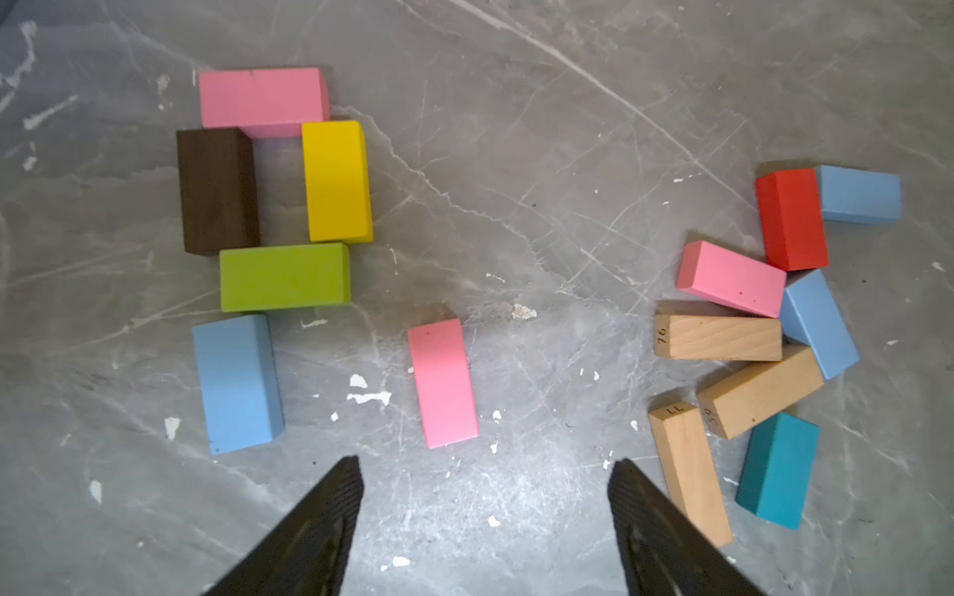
Distance from the claw tips to the light blue block at [237, 381] is estimated at 0.14 meters.
On the wrist cam picture, the yellow block at [338, 180] is away from where the fingers aim, vertically, by 0.06 meters up.
Getting the TCP in line with the dark brown block at [216, 190] takes 0.13 meters left and 0.05 meters up.
The loose pink block at [443, 381] sits 0.08 meters from the gripper's fingertips.
Compared with the fingertips, the green block at [283, 276] sits off to the side by 0.10 meters left.
The forward distance from the fingertips along the gripper's pointing direction to the green block at [283, 276] is 0.09 meters.
The TCP must translate sideways to align with the yellow block at [338, 180], by 0.07 meters left.
